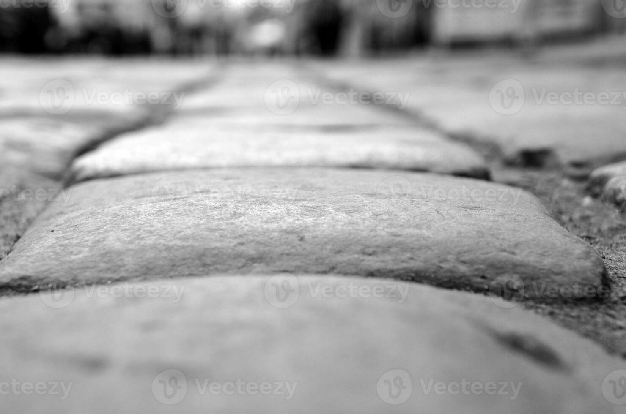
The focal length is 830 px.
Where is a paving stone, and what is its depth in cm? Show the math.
Pixel: (278, 151)
Endpoints: (75, 163), (473, 151)
Size in pixels = √((473 - 75)² + (163 - 151)²) = 398 px
True size ≈ 18.0 cm
Distance from the camera = focal length · true size / size in pixels = 830 · 18.0 / 398 = 37.5 cm
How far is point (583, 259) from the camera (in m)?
0.228
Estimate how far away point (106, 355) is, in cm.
17.7
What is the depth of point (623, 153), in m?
0.370
